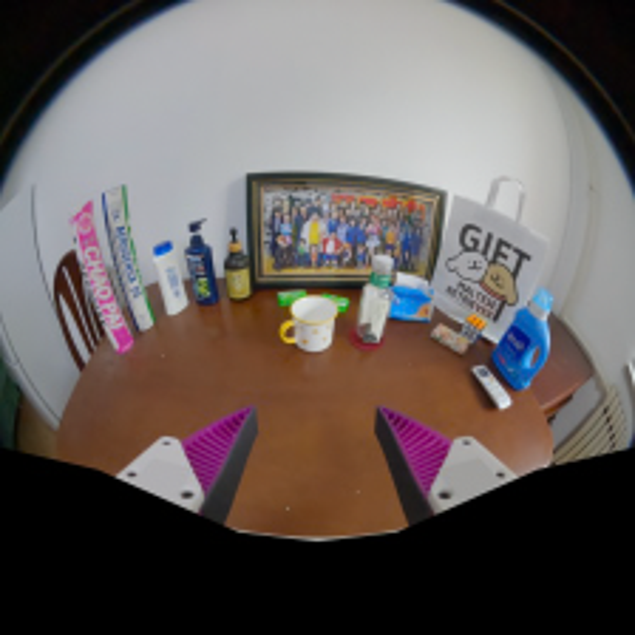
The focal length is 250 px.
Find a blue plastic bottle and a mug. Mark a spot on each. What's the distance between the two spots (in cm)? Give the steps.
Blue plastic bottle: pixel (520, 355), depth ≈ 42.4 cm
Mug: pixel (318, 333), depth ≈ 50.0 cm
Offset in the image plane ≈ 47.2 cm
Depth offset = 50.0 - 42.4 = 7.6 cm
Distance = √(offset in the image plane² + depth offset²) = √(47.2² + 7.6²) = 47.8 cm
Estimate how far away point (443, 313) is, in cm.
68.6
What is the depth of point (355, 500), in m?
0.285
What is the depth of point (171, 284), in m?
0.566
